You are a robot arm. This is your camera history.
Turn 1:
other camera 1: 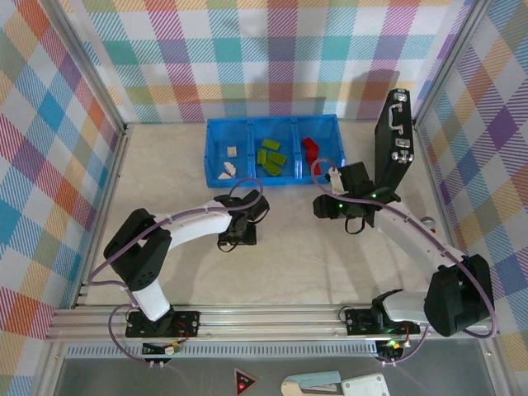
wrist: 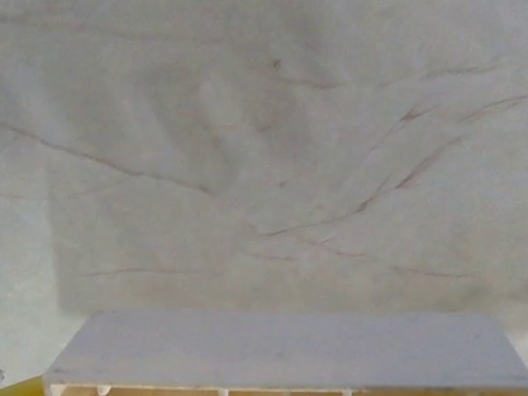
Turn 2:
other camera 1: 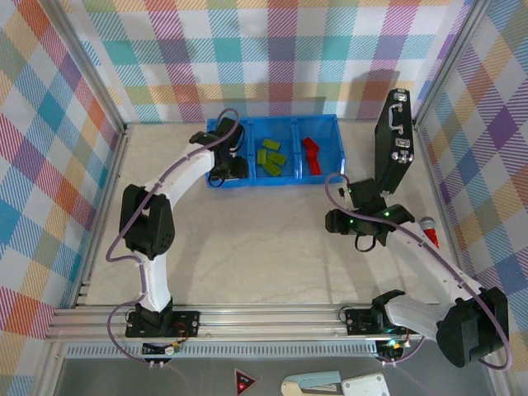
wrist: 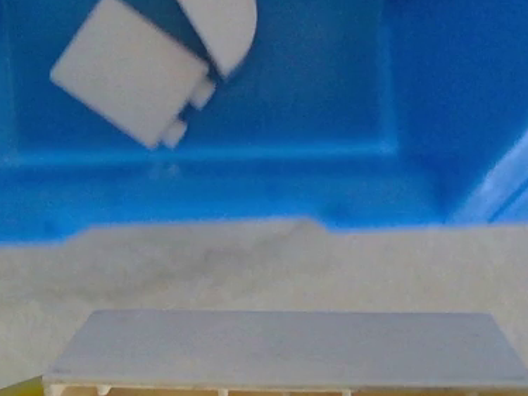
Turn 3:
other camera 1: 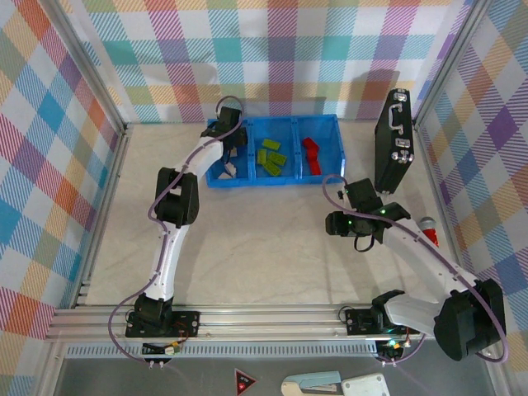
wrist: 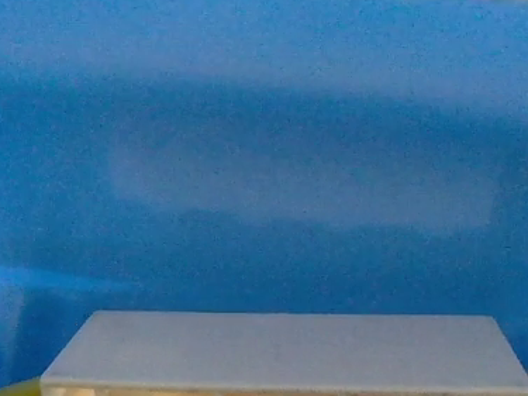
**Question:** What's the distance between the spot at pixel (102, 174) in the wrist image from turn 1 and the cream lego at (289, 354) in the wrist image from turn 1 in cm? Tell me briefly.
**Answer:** Roughly 5.0 cm.

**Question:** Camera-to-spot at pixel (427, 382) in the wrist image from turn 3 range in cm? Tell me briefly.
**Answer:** Close to 7.5 cm.

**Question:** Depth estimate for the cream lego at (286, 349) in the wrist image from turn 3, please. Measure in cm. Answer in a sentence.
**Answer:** It's 8.3 cm away.

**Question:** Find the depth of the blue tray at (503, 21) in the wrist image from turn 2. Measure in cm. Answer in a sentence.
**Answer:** The camera is 11.0 cm from the blue tray at (503, 21) in the wrist image from turn 2.

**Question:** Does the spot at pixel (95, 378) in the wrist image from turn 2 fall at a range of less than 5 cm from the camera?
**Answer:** No

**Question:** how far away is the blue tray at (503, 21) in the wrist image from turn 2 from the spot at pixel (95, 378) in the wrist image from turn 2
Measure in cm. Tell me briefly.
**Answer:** Looks like 10.0 cm.

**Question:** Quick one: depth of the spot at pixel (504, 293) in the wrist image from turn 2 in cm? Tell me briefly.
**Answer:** 20.7 cm from the camera.

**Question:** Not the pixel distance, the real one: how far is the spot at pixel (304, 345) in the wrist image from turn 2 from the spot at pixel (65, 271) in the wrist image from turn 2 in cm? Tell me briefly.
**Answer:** Close to 13.6 cm.

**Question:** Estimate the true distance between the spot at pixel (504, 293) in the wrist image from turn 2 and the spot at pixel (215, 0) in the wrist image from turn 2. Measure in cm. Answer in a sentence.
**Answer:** It comes to 14.9 cm.

